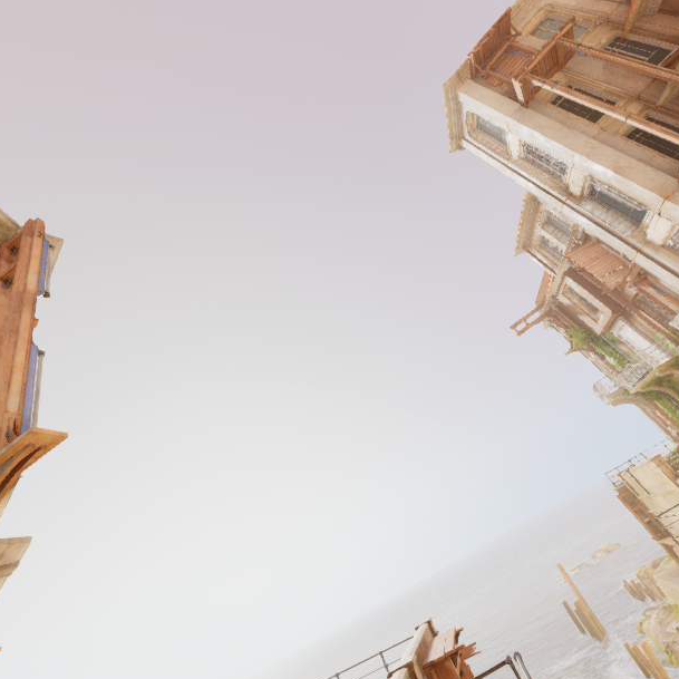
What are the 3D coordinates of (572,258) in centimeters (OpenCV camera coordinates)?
(1383, -487, 2139)

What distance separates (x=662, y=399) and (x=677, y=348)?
4.39 m

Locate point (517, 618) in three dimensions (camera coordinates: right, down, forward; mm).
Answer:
(25961, 40516, 52813)

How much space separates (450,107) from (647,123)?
10.6 metres

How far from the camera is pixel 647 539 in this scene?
56733 mm

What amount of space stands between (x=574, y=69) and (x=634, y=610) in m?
43.6

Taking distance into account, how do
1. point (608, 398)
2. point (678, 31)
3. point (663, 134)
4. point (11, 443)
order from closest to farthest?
point (11, 443) < point (663, 134) < point (678, 31) < point (608, 398)

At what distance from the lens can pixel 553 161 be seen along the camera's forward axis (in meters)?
16.4

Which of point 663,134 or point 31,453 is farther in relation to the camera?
point 663,134

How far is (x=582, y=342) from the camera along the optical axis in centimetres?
2644

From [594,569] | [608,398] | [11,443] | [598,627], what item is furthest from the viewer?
[594,569]

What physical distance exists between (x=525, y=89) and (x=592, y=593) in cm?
5625

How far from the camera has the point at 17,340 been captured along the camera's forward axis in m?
4.11

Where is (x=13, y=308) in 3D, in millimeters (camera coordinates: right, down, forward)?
(-4086, -398, 4402)

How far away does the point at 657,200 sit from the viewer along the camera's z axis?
1245 centimetres

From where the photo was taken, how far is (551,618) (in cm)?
4421

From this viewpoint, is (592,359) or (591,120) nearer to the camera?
(591,120)

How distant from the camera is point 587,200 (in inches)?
617

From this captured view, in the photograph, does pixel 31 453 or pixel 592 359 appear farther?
pixel 592 359

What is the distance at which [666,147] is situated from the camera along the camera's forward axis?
42.6 ft

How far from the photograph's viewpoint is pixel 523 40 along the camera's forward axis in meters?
17.1

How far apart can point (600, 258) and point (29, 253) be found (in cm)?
2652

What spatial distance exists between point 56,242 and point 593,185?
18.7 meters
